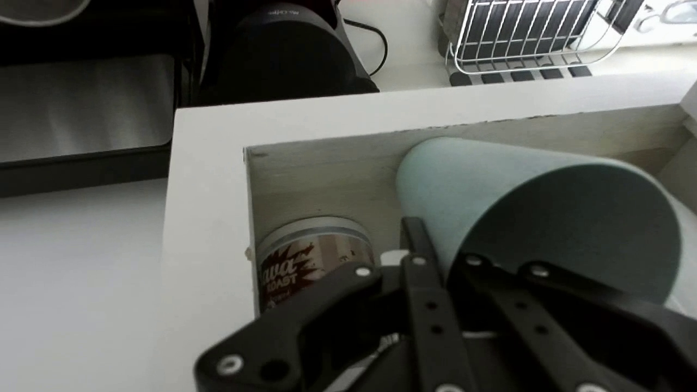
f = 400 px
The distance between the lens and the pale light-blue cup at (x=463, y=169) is 17.1 centimetres.
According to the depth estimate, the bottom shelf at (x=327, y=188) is 26.6 centimetres from the camera.
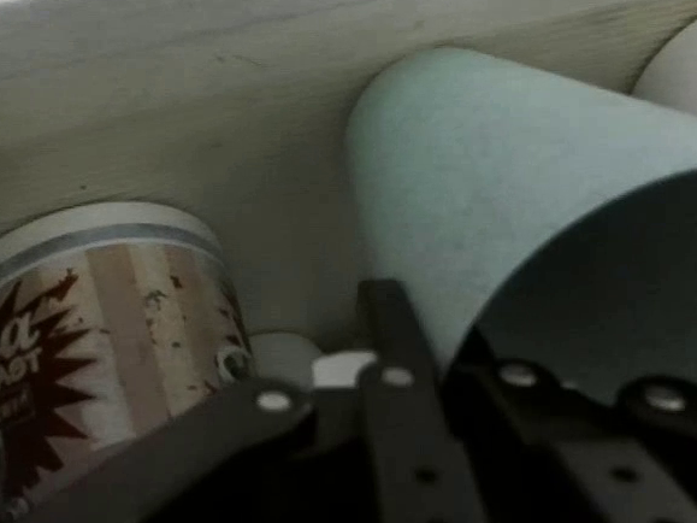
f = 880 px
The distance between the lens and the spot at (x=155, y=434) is 11.2 centimetres.
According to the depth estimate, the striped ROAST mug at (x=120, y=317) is 23.3 centimetres from the camera.
